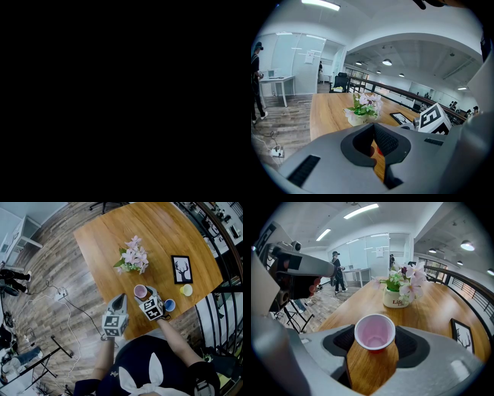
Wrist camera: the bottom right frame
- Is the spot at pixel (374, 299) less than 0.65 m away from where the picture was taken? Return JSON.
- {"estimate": true}
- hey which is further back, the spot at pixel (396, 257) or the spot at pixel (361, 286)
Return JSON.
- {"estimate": "spot at pixel (396, 257)"}
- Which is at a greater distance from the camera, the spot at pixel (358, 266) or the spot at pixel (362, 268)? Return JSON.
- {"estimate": "spot at pixel (358, 266)"}
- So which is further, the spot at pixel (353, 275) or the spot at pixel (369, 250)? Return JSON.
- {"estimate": "spot at pixel (353, 275)"}
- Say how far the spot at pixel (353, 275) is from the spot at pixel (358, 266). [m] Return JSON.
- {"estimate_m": 0.68}
